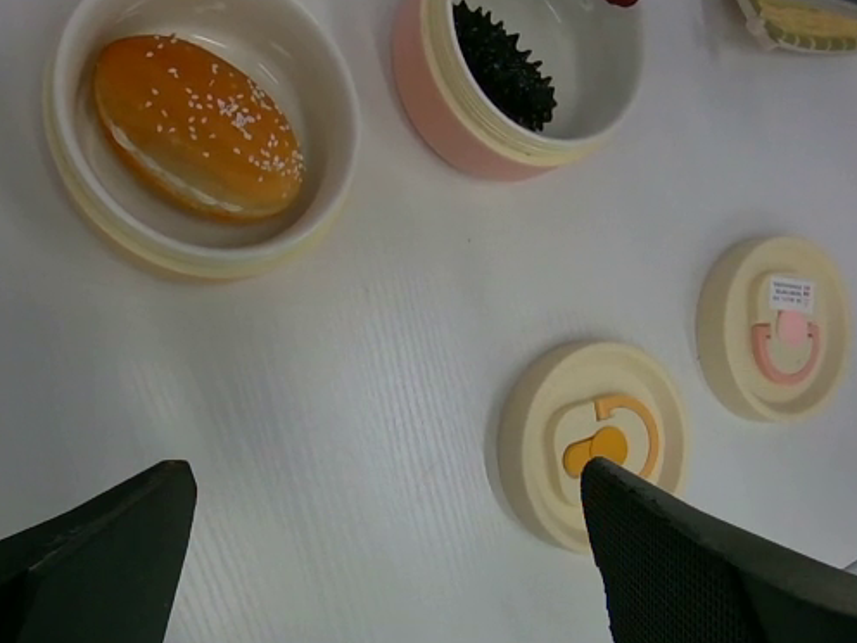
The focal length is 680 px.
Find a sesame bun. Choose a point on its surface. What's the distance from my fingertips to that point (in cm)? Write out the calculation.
Where the fingertips would meet: at (381, 477), depth ≈ 14.9 cm
Sesame bun: at (189, 121), depth ≈ 23.2 cm
Forward = object depth - fingertip depth = 23.2 - 14.9 = 8.3 cm
Right of the fingertips ≈ -6.6 cm
Down from the fingertips ≈ -11.2 cm
Total distance = √(forward² + right² + down²) = √(8.3² + (-6.6)² + (-11.2)²) = 15.4 cm
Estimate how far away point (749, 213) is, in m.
0.420
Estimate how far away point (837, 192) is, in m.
0.453
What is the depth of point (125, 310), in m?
0.279
